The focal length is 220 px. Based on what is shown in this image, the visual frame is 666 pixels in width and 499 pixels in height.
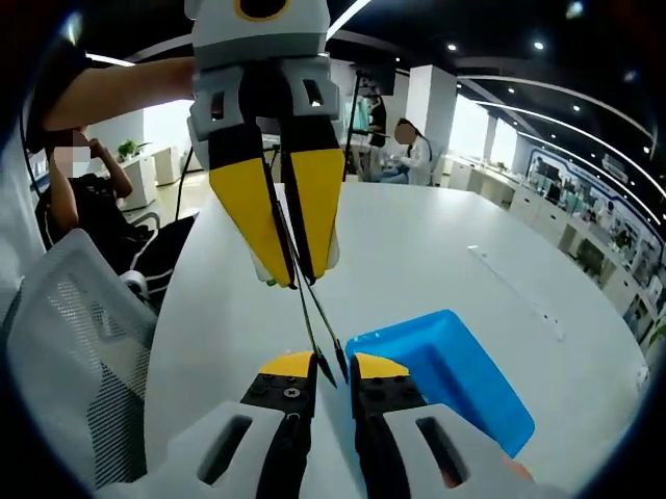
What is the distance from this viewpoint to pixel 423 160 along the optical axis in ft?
6.073

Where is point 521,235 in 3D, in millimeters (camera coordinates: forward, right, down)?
(563, 652, -67)

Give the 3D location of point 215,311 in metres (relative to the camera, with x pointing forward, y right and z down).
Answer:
(0.234, -0.144, 0.069)

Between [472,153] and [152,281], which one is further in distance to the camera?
[472,153]

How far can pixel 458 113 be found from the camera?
332.7cm

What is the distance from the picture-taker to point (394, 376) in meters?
0.079

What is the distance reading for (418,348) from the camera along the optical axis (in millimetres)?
211

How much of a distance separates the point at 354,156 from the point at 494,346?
2.239 metres

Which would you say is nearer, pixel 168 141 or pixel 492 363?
pixel 492 363

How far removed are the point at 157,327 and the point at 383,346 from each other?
0.258 meters

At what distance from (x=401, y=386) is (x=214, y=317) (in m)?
0.229

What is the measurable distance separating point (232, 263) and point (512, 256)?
615mm

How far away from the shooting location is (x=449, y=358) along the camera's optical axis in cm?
19.2

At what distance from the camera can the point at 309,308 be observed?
26.0 cm

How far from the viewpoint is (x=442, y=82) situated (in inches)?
107.76

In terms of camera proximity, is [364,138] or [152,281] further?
[364,138]

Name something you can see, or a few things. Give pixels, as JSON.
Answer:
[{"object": "tweezers", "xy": [308, 322]}]

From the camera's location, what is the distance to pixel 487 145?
152.37 inches
